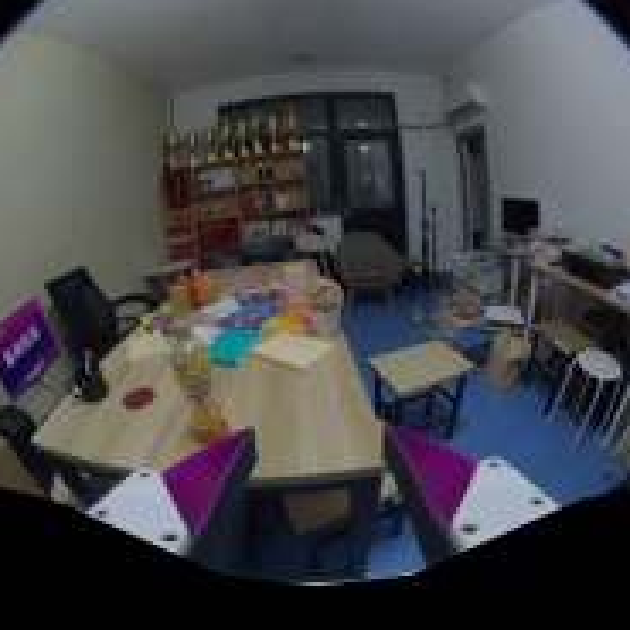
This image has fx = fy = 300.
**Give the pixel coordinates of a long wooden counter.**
277,413

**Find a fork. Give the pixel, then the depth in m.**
I can't see the fork here.

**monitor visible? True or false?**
True.

